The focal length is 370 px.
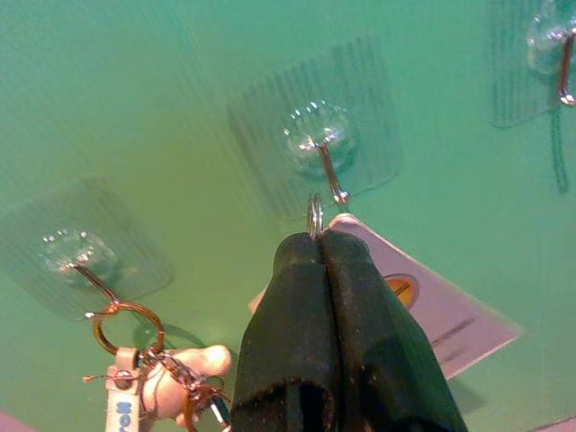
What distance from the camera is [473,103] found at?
13.2 centimetres

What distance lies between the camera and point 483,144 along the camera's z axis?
0.142m

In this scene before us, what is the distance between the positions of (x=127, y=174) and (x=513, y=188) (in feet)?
0.504

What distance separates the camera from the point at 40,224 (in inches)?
5.24

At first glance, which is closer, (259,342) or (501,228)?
(259,342)

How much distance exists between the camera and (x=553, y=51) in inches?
4.98

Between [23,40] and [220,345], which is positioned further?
[220,345]

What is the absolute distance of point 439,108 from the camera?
0.131m

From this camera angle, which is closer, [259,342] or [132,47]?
[259,342]

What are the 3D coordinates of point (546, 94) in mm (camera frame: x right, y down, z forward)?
(94, -45, 134)

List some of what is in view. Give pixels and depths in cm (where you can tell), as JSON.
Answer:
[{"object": "hook", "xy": [327, 167], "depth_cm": 13.7}, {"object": "key ring", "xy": [313, 213]}]

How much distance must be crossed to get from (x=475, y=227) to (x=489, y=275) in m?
0.034

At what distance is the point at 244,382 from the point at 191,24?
0.097 metres

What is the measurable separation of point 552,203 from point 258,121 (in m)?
0.135

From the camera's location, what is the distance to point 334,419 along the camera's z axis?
0.190 ft

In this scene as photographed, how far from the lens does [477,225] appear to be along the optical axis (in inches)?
6.41

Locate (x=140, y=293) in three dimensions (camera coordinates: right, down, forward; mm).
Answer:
(-64, 33, 157)

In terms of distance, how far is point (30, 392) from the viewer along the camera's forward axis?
181 mm
